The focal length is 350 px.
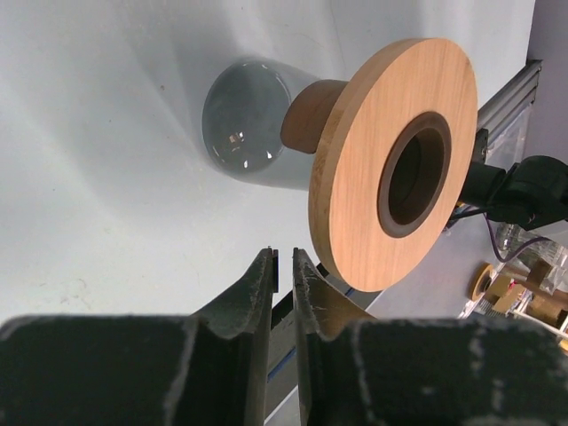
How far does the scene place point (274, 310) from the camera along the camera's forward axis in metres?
0.37

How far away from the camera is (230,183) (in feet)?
0.89

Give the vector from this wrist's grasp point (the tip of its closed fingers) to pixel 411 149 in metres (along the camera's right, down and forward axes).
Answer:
(0.065, -0.052, 0.027)

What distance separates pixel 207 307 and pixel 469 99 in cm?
16.7

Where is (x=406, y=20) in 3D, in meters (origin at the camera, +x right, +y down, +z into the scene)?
(0.119, -0.195, 0.344)

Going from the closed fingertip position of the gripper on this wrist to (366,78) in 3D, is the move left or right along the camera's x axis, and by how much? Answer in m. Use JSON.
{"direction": "right", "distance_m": 0.032}

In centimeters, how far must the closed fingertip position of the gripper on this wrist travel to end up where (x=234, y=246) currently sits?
15.4

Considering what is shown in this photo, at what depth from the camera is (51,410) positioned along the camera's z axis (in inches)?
1.16

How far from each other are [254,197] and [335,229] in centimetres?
16.3

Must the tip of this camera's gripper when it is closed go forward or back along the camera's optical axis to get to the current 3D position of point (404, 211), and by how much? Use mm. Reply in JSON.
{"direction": "forward", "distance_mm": 28}

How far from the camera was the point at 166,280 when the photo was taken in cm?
26.4

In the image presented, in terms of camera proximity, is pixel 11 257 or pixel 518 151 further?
pixel 518 151

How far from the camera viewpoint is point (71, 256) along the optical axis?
21.2 cm

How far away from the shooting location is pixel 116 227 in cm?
22.5

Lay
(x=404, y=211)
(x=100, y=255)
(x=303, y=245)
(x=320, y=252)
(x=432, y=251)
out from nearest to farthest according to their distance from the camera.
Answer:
(x=320, y=252) → (x=404, y=211) → (x=100, y=255) → (x=303, y=245) → (x=432, y=251)

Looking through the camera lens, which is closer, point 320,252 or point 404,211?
point 320,252

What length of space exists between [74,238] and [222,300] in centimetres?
16.4

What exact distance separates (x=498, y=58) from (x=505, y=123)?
0.475ft

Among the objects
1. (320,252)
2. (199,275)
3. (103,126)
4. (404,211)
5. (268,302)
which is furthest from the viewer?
(199,275)

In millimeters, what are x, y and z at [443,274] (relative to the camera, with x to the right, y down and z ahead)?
(299, 113, 661)

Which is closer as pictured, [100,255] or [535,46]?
[100,255]

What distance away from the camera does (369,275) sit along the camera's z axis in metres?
0.17

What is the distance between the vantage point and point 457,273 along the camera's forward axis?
2.352ft

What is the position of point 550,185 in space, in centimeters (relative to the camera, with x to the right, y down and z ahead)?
(32.1, -3.6, 41.7)

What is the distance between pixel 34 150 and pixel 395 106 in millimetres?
183

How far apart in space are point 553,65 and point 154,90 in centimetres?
71.9

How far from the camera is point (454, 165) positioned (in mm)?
190
